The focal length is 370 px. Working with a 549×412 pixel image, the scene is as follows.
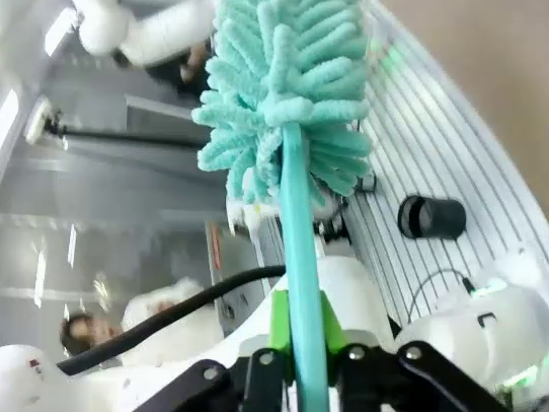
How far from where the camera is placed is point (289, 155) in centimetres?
14.0

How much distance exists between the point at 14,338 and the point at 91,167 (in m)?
1.606

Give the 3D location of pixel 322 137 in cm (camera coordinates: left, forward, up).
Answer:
(-2.1, 15.6, 3.0)

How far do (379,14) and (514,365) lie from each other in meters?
0.844

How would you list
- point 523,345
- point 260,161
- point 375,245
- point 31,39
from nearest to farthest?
point 260,161 → point 523,345 → point 375,245 → point 31,39

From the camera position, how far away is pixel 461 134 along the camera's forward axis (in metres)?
0.606

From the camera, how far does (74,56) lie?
12.361ft

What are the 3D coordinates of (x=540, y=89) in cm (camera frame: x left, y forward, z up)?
(-30.9, 33.0, 13.8)

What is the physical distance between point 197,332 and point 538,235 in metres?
1.261

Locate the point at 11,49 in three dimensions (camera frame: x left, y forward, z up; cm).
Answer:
(240.1, 248.0, 143.0)

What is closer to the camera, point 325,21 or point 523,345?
point 325,21

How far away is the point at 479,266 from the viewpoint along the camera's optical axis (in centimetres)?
54.5

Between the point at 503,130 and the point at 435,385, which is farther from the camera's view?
the point at 503,130

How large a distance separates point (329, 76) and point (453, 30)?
1.442ft

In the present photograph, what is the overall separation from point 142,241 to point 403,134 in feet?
8.019

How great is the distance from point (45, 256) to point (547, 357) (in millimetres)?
2863

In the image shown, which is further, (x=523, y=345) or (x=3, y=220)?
(x=3, y=220)

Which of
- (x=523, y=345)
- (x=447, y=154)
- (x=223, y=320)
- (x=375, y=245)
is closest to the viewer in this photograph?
(x=523, y=345)

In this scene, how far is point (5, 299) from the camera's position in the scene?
6.551 feet

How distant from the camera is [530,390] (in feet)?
1.286

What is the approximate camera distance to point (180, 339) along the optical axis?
1.356 m

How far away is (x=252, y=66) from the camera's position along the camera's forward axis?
16.1 cm

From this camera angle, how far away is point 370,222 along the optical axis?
0.841m
